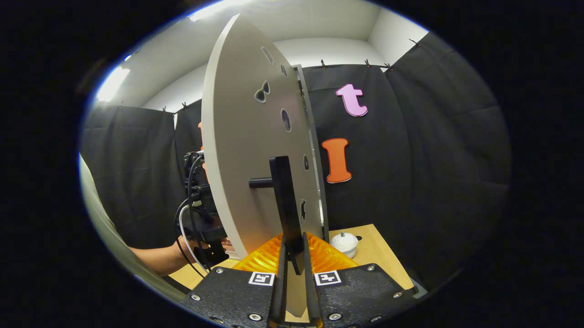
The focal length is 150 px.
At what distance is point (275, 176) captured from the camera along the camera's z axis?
100 millimetres
